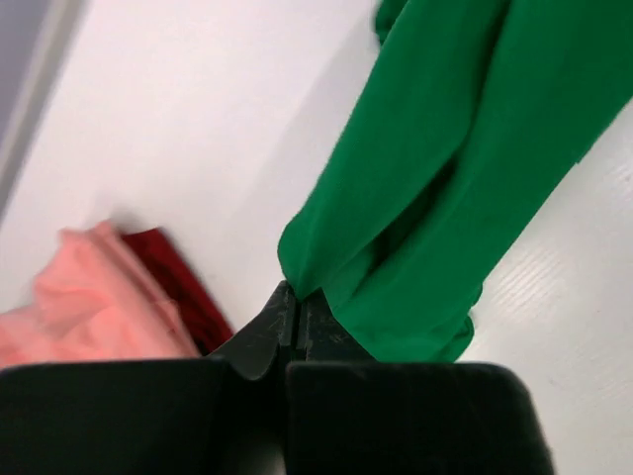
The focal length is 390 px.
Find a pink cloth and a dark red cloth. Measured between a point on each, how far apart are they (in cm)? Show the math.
Pink cloth: pixel (100, 307), depth ≈ 36.6 cm
Dark red cloth: pixel (210, 331), depth ≈ 36.9 cm
Gap in the image plane ≈ 10.7 cm
Depth gap = 36.9 − 36.6 = 0.3 cm
Total distance = √(gap in the image plane² + depth gap²) = √(10.7² + 0.3²) = 10.7 cm
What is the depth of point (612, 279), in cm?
26.5
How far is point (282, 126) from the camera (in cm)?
31.3
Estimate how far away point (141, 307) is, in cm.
33.8
